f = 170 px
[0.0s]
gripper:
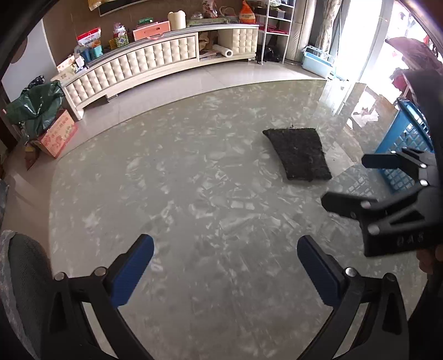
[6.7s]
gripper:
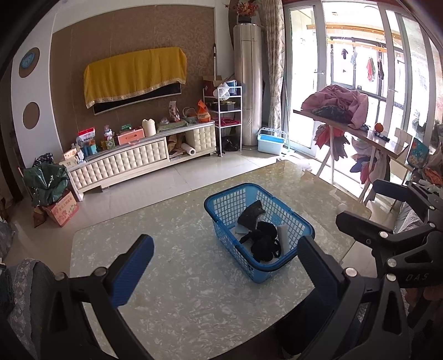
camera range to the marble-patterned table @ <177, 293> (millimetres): 354
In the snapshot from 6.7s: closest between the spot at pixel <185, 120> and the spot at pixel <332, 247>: spot at pixel <332, 247>
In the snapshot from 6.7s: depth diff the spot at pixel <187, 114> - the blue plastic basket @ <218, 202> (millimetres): 1313
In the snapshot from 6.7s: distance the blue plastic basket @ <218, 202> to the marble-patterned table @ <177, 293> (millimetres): 281
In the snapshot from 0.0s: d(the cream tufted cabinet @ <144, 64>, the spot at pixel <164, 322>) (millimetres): 1433
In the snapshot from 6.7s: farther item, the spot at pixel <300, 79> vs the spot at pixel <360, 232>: spot at pixel <300, 79>
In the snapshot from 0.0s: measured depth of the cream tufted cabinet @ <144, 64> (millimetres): 927
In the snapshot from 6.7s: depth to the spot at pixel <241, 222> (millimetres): 462
